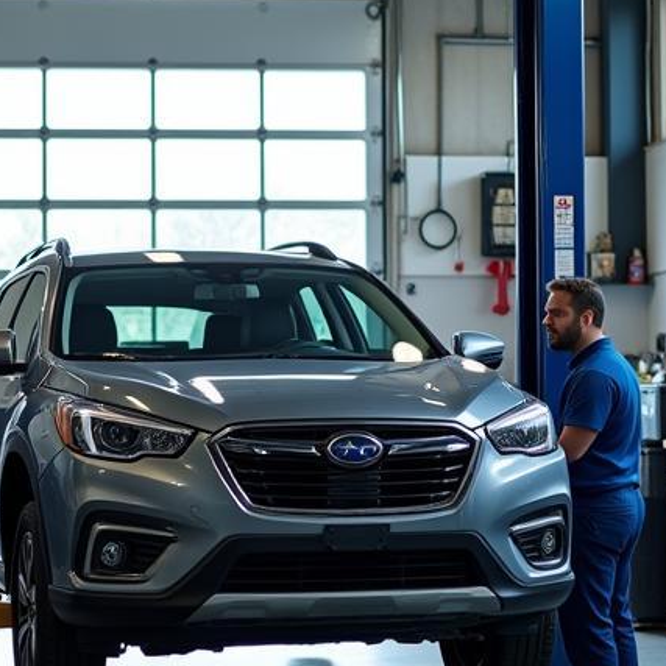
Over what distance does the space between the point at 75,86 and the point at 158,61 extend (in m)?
0.82

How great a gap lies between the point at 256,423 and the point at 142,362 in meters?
0.77

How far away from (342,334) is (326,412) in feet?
3.85

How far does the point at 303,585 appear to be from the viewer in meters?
5.62

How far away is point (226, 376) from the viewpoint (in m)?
5.90

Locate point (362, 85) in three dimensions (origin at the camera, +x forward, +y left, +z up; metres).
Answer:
(17.76, -0.28, 2.38)

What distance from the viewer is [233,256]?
6.98m

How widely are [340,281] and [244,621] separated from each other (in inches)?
73.1

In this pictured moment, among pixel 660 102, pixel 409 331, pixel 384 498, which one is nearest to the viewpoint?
pixel 384 498

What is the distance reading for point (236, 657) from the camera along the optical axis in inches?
362

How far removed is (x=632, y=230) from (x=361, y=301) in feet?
35.6

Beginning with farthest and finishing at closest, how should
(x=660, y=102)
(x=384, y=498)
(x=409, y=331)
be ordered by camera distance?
(x=660, y=102)
(x=409, y=331)
(x=384, y=498)

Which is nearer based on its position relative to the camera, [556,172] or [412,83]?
[556,172]

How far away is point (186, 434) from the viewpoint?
18.3 feet

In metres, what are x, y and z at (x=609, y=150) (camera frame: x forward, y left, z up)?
(17.54, -2.61, 1.72)

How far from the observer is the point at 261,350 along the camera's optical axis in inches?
260

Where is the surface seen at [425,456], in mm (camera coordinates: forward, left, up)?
(5728, -288, -387)

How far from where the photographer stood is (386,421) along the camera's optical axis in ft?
18.7

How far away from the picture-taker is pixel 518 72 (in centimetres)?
751

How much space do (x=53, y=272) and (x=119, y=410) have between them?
4.42ft

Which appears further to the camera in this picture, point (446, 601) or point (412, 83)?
point (412, 83)

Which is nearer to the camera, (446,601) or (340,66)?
(446,601)

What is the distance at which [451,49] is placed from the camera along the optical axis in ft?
58.1
